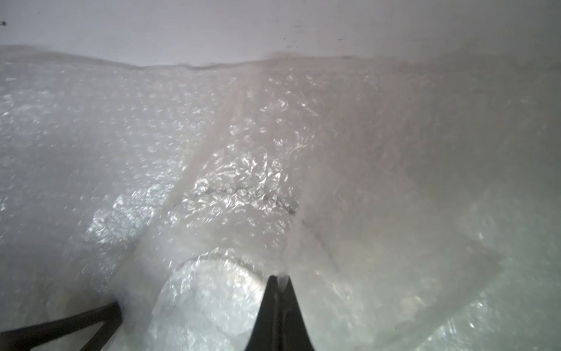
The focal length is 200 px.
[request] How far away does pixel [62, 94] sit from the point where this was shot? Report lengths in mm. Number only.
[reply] 170
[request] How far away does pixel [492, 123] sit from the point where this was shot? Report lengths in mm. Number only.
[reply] 135
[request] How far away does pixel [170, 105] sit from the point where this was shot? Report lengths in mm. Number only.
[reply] 159
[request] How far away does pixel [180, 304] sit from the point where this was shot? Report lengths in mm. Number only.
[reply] 157
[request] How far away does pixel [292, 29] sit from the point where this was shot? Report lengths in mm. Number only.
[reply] 149
